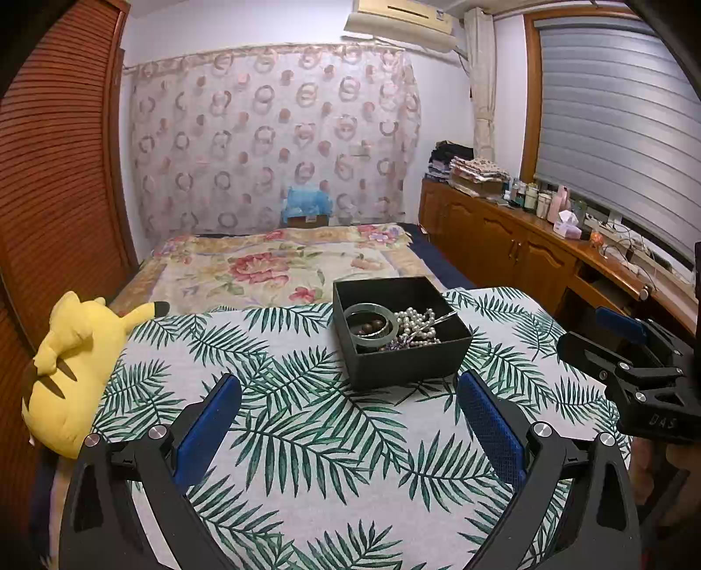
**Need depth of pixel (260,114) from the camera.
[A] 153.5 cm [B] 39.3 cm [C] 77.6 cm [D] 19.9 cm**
[A] 153.5 cm

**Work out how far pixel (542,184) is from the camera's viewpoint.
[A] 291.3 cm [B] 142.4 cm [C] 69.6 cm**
[B] 142.4 cm

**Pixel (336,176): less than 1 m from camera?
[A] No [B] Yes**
[A] No

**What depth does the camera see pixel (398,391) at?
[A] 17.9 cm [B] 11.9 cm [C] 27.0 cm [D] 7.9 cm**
[C] 27.0 cm

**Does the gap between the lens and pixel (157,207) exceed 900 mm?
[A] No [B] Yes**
[B] Yes

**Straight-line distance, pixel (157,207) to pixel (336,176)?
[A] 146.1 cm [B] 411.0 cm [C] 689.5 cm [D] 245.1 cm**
[A] 146.1 cm

